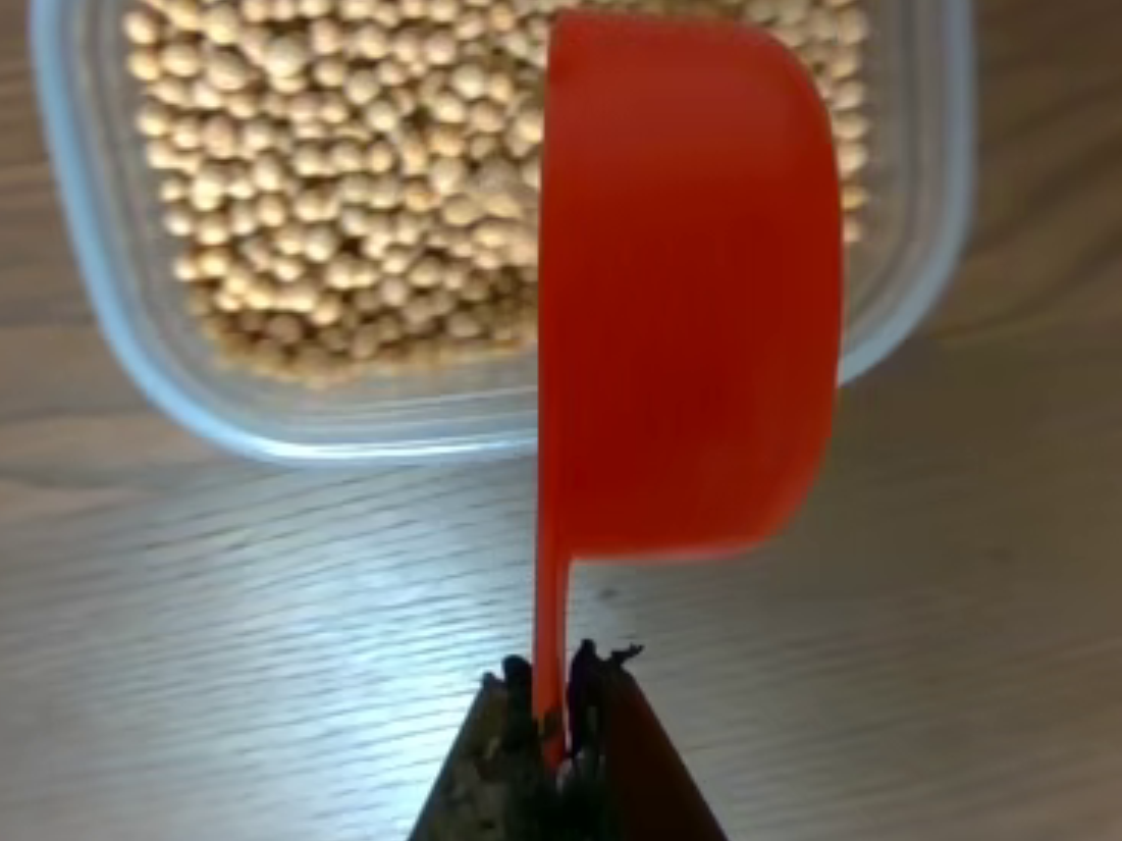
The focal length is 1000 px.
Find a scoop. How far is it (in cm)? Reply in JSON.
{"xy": [692, 233], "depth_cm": 9.4}
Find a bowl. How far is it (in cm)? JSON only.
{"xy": [453, 414], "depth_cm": 19.4}
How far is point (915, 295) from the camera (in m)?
0.180
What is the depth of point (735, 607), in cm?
27.8
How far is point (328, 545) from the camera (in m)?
0.270
